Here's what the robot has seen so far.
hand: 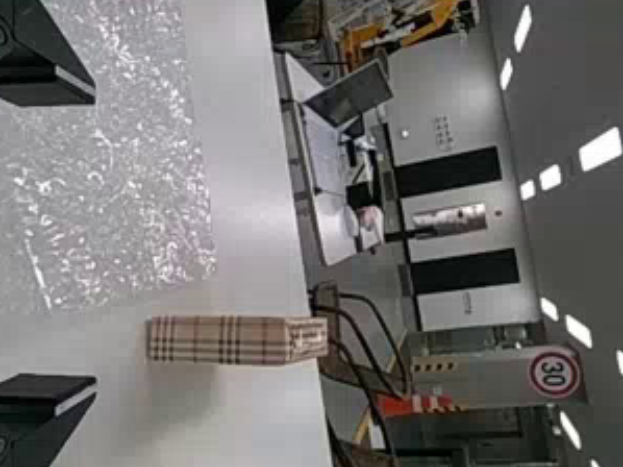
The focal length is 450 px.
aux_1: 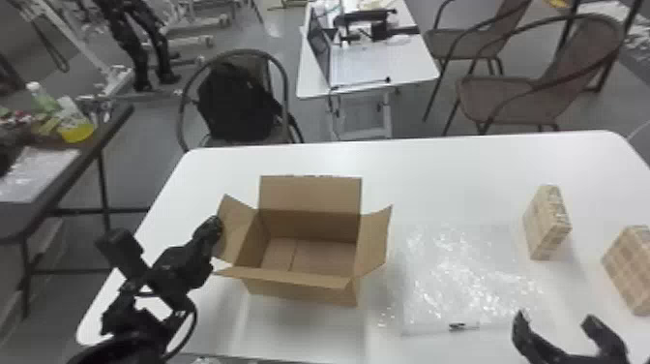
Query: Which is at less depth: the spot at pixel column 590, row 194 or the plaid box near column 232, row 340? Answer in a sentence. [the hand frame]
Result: The nearer to the camera, of the spot at pixel column 590, row 194 and the plaid box near column 232, row 340, is the plaid box near column 232, row 340.
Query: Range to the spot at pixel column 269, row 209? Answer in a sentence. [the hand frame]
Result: The photo places the spot at pixel column 269, row 209 at a depth of 0.596m.
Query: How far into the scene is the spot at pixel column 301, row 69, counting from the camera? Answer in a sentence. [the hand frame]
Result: The estimated depth of the spot at pixel column 301, row 69 from the camera is 1.362m.
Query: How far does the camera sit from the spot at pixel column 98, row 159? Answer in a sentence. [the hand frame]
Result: The scene depth at the spot at pixel column 98, row 159 is 0.266m.
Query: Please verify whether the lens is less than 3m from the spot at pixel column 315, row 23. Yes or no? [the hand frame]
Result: Yes.
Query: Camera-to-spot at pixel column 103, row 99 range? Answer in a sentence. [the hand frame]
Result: Measured from the camera, the spot at pixel column 103, row 99 is 0.285m away.
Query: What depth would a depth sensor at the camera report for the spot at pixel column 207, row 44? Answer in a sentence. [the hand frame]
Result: The camera is separated from the spot at pixel column 207, row 44 by 0.499m.
